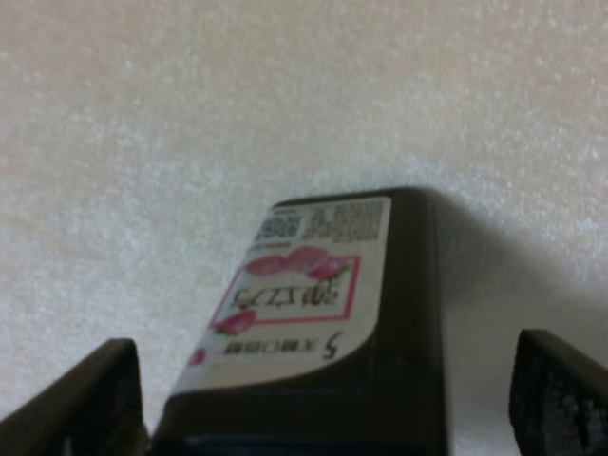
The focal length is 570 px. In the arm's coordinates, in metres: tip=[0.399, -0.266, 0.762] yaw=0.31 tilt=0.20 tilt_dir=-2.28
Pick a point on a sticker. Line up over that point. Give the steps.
Sticker: at (298, 308)
Spot straight below the gripper: (342, 280)
Error right in the picture ≈ -0.003 m
Error up in the picture ≈ 0.026 m, ignoring height (the point only appears below the landing spot because of the viewpoint)
Picture right, in the arm's axes = (cos(yaw), sin(yaw)) = (cos(0.31), sin(0.31)) = (0.952, 0.305)
Picture up, in the arm's axes = (-sin(yaw), cos(yaw)) = (-0.305, 0.952)
Move = error right × picture right + error up × picture up = -0.003 × (0.952, 0.305) + 0.026 × (-0.305, 0.952) = (-0.011, 0.024) m
Goal = tip + move = (0.399, -0.266) + (-0.011, 0.024) = (0.388, -0.242) m
Distance to move = √((-0.011)² + 0.024²) = 0.026 m
Lined up already (within 0.02 m)? 0.026 ≥ 0.02, so no
